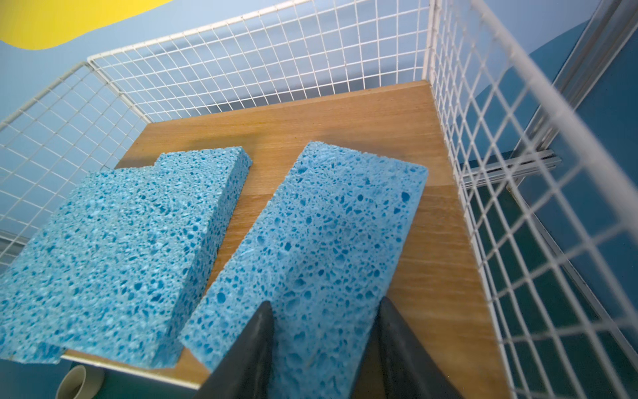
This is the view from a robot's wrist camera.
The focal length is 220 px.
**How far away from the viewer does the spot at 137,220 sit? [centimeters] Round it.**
15

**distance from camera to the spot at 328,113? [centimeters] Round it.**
19

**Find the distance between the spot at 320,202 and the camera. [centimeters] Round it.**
12

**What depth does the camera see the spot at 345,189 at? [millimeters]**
121

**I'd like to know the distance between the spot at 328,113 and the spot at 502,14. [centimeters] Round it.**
27

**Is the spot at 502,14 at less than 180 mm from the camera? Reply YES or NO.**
NO

